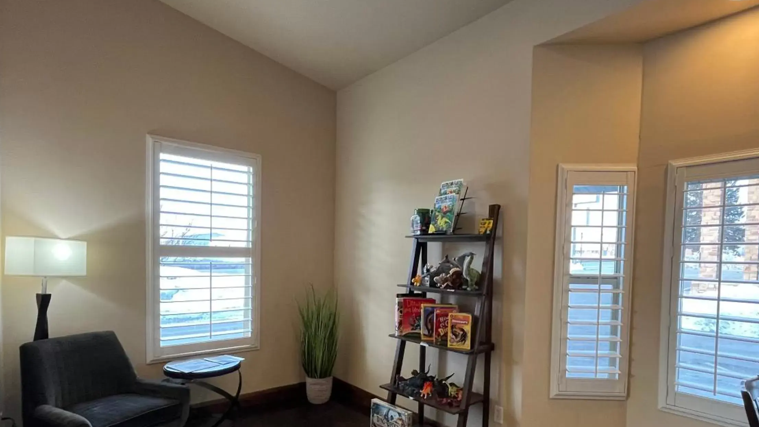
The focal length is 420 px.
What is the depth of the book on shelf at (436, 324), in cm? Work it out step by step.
Endpoints: (442, 303), (442, 346)
Real size ≈ 30.0 cm
Size in pixels = 346 - 303 = 43 px
Distance = focal length * real size / size in pixels = 420 * 30.0 / 43 = 293.0 cm
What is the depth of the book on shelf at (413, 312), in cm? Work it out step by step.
Endpoints: (419, 294), (419, 335)
Real size ≈ 30.8 cm
Size in pixels = 335 - 294 = 41 px
Distance = focal length * real size / size in pixels = 420 * 30.8 / 41 = 315.5 cm
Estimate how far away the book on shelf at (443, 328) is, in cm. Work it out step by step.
Endpoints: (446, 305), (439, 346)
Real size ≈ 28.4 cm
Size in pixels = sqrt((446 - 439)^2 + (346 - 305)^2) = 42 px
Distance = focal length * real size / size in pixels = 420 * 28.4 / 42 = 284.0 cm
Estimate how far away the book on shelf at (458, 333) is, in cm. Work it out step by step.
Endpoints: (460, 312), (458, 350)
Real size ≈ 25.2 cm
Size in pixels = sqrt((460 - 458)^2 + (350 - 312)^2) = 38 px
Distance = focal length * real size / size in pixels = 420 * 25.2 / 38 = 278.5 cm
